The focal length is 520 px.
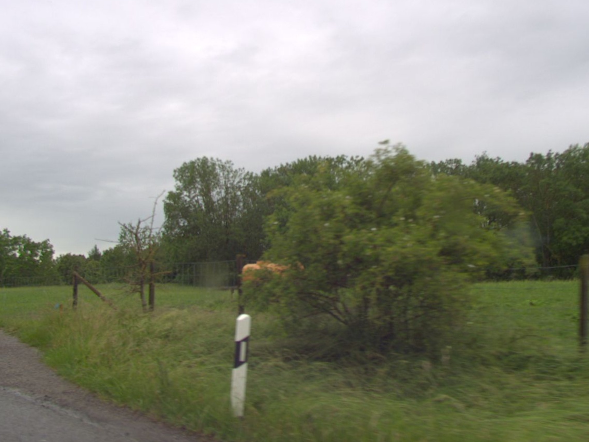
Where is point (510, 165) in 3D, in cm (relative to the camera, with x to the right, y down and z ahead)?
(2612, -645, 6518)

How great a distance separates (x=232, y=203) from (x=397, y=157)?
66.7 metres

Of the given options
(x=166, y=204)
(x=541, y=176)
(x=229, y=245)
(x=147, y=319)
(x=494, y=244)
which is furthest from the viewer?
(x=166, y=204)

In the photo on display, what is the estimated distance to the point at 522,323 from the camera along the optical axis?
525cm

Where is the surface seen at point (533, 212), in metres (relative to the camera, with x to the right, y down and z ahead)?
(2.47, -0.08, 5.54)

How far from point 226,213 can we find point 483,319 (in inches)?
2767

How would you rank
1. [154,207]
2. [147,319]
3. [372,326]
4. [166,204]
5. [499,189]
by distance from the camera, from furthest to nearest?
[166,204], [154,207], [147,319], [372,326], [499,189]

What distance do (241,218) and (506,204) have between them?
66647 mm

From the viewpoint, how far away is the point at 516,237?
19.3 feet

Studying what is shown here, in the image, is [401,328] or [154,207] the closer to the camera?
[401,328]

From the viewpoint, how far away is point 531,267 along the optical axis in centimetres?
548

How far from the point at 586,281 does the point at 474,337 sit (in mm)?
1259

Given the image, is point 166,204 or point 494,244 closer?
point 494,244

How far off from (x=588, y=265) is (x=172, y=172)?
7495 cm

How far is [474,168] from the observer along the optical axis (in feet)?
251

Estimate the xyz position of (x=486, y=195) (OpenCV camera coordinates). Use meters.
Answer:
(2.06, -0.26, 5.75)

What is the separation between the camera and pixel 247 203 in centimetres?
7271

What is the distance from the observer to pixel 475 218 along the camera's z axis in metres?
6.18

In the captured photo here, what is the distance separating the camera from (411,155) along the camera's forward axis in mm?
5916

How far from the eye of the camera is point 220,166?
74223mm

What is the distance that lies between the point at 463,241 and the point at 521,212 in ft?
3.55

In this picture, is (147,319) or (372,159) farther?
(147,319)

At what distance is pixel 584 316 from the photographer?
4.96 meters
